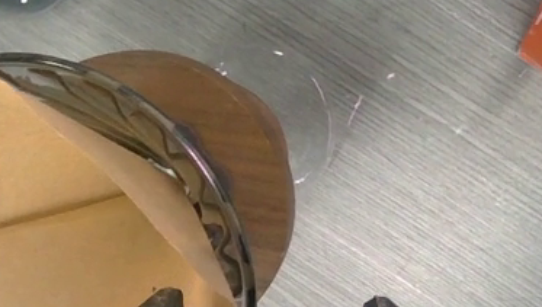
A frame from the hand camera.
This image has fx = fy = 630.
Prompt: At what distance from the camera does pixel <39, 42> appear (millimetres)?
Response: 368 millimetres.

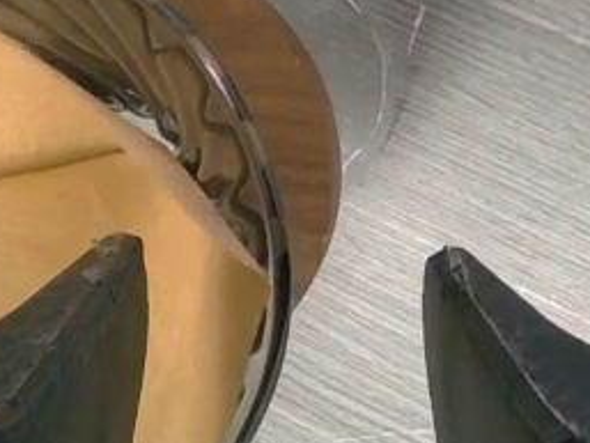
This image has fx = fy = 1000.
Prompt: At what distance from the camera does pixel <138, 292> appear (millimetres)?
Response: 141 millimetres.

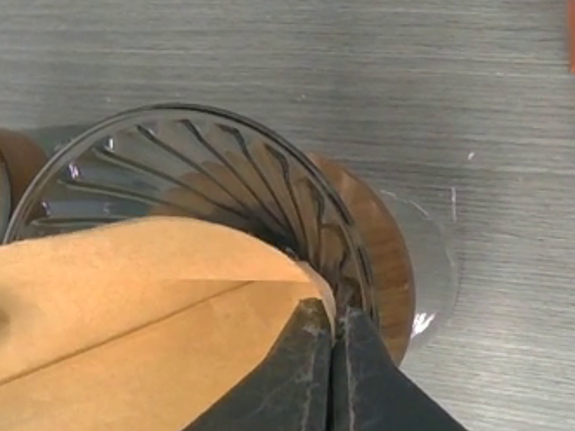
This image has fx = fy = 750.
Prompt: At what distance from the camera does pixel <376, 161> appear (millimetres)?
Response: 380 millimetres.

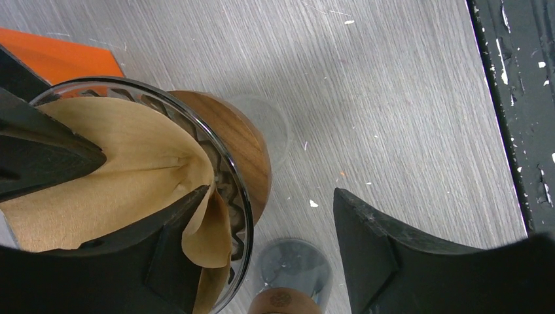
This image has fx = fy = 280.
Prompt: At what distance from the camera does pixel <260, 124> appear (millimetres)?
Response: 299 millimetres.

